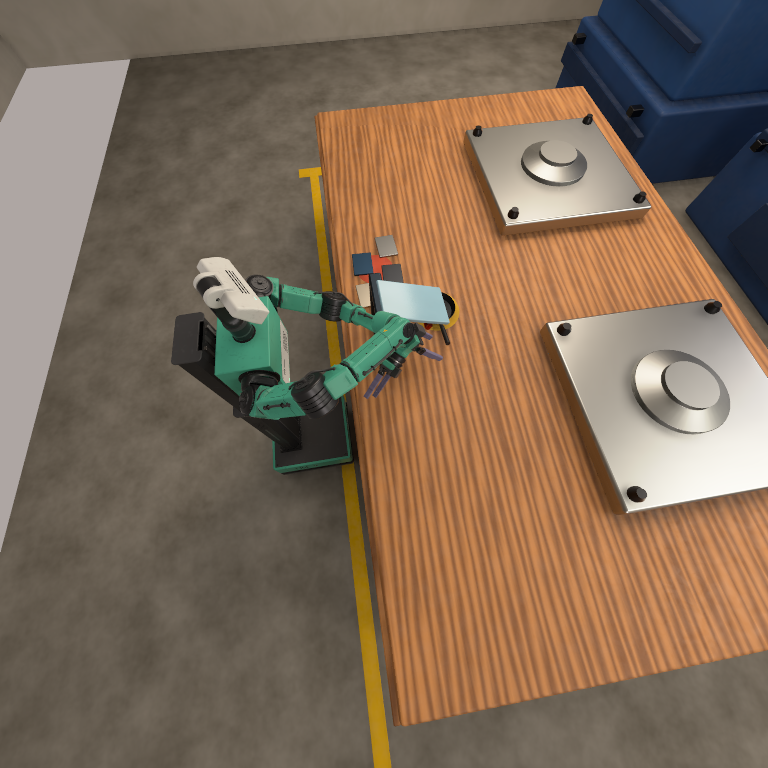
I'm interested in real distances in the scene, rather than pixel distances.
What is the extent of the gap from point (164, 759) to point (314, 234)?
3.34 m

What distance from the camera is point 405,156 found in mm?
2091

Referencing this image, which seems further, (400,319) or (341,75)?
(341,75)

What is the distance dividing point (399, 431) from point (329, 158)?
5.860 ft

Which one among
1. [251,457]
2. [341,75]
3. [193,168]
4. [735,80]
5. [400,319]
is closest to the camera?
[400,319]

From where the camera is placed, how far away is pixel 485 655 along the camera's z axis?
1.09m

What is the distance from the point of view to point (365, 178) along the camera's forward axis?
6.601 ft

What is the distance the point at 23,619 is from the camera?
179.5 centimetres

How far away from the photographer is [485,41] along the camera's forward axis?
13.638ft

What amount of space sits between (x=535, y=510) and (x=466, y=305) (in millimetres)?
953

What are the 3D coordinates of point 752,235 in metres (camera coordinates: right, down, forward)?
(2.676, -1.078, 2.443)

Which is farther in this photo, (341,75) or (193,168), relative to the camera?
(341,75)

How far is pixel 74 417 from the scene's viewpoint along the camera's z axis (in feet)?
7.36

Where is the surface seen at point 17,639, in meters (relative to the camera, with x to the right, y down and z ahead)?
(-1.918, 1.337, 1.760)

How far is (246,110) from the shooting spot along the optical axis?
3611mm

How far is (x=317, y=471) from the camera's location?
2094 millimetres

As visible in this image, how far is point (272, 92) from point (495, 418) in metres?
4.45

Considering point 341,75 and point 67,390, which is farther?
point 341,75

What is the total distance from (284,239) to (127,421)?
1.82m

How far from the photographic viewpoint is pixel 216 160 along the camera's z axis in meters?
3.29

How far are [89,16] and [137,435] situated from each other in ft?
15.98

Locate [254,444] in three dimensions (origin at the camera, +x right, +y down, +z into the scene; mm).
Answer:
(-833, 389, 2164)

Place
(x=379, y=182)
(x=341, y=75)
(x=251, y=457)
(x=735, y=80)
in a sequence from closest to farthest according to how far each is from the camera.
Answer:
(x=379, y=182)
(x=251, y=457)
(x=735, y=80)
(x=341, y=75)
